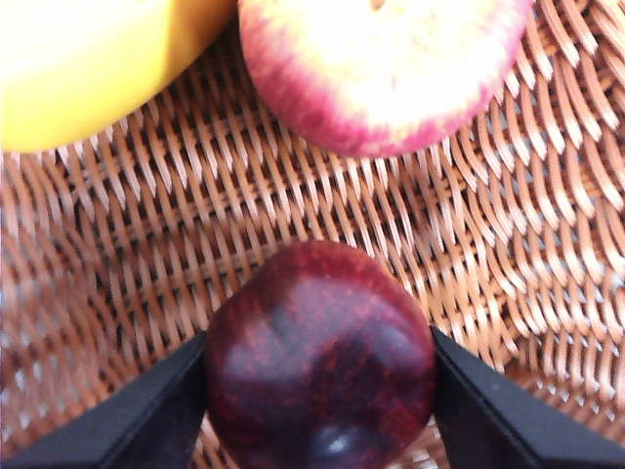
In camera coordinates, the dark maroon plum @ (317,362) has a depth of 9.1 cm.
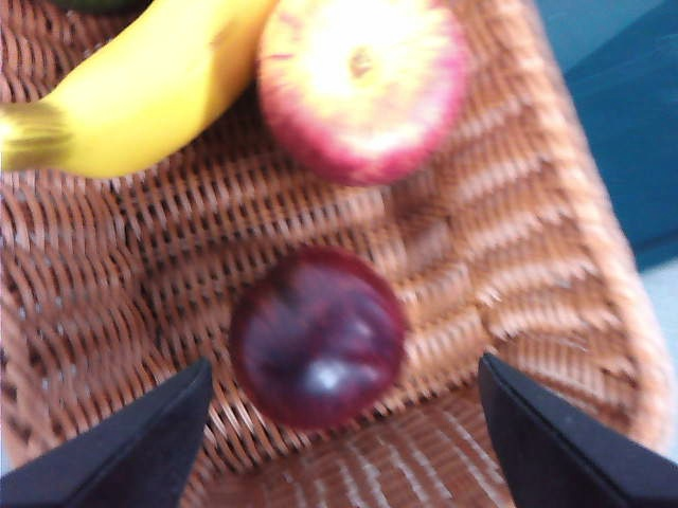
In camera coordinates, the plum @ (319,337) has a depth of 13.7 cm.
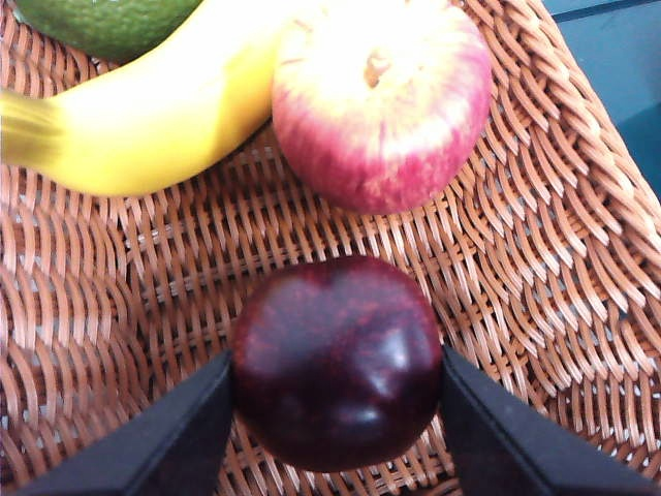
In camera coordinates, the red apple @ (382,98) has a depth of 13.0 cm.
